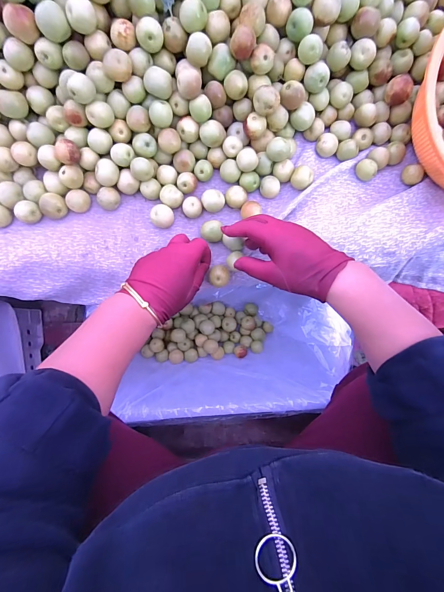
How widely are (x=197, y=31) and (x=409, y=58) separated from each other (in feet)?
0.983

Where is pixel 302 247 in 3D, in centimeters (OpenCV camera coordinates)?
(8.4, -5.0, 30.7)

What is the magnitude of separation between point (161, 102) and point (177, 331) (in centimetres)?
40.0

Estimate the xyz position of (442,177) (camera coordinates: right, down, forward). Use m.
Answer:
(0.296, -0.158, 0.392)

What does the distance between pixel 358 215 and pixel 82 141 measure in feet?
1.257

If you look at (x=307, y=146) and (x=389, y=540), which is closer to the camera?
(x=389, y=540)

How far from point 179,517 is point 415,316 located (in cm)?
26.4

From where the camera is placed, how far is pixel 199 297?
639 mm

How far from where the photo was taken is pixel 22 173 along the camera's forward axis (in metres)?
0.426

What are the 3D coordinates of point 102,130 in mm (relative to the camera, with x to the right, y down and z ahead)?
(-155, -216, 396)

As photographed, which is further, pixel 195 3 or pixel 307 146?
pixel 307 146

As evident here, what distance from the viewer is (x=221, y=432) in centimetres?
73.2

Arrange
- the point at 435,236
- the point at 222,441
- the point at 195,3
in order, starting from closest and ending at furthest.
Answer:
the point at 195,3 < the point at 435,236 < the point at 222,441

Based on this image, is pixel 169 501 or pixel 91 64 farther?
pixel 91 64

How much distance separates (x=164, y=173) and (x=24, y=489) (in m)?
0.376

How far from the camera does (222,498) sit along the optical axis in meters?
0.211

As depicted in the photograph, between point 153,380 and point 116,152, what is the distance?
1.312ft

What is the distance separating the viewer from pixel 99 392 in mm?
276

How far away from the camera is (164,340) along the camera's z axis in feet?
2.166

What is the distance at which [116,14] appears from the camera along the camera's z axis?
14.19 inches

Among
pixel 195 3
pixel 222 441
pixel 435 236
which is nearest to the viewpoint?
pixel 195 3

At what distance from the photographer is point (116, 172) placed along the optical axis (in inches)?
16.06

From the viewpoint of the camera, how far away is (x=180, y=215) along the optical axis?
43.1 centimetres
